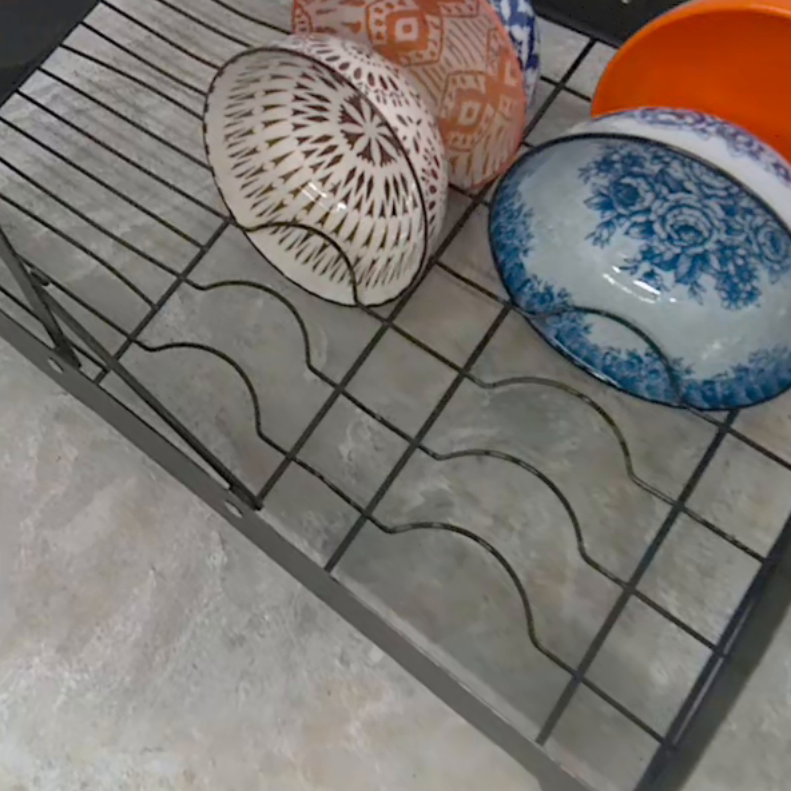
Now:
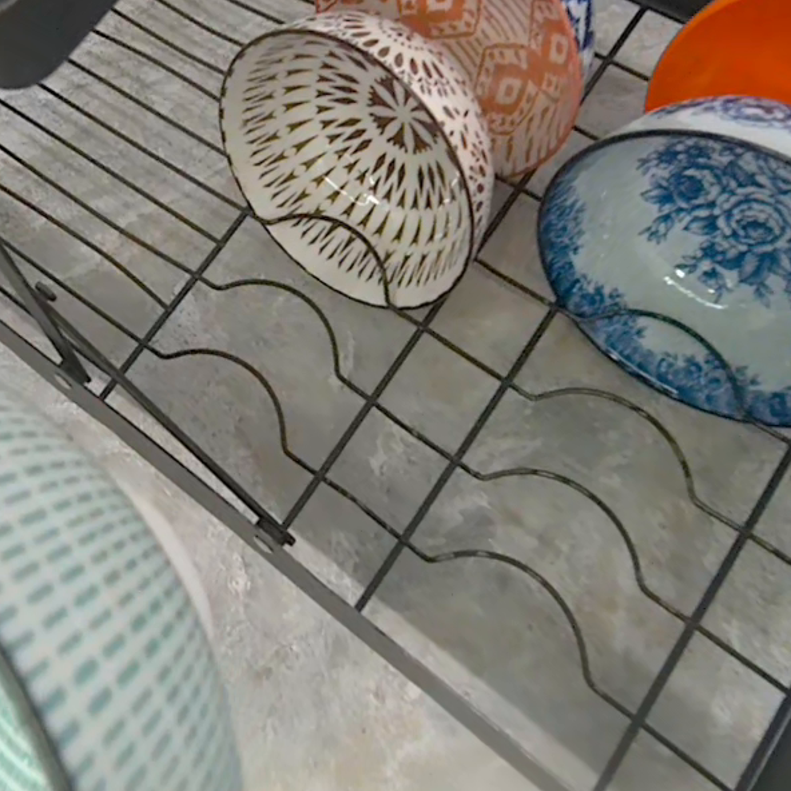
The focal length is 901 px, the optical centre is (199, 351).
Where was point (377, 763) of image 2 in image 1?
[341, 722]
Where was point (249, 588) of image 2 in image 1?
[225, 563]
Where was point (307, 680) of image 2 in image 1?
[278, 647]
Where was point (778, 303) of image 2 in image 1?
[709, 300]
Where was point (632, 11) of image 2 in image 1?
[583, 43]
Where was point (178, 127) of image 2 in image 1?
[169, 146]
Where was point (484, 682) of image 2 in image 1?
[441, 648]
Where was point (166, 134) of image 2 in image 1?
[158, 153]
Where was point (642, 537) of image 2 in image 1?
[587, 515]
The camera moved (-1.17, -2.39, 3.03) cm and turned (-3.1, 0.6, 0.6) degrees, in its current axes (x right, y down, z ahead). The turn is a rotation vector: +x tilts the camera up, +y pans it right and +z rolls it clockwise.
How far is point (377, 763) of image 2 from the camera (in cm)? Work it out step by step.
Match in image 1: (341, 722)
Lens distortion: small, but non-square pixels can throw off triangulation
Depth ≈ 31.9 cm
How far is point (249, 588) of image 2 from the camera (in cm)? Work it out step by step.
Match in image 1: (225, 563)
Lens distortion: small, but non-square pixels can throw off triangulation
Depth ≈ 35.0 cm
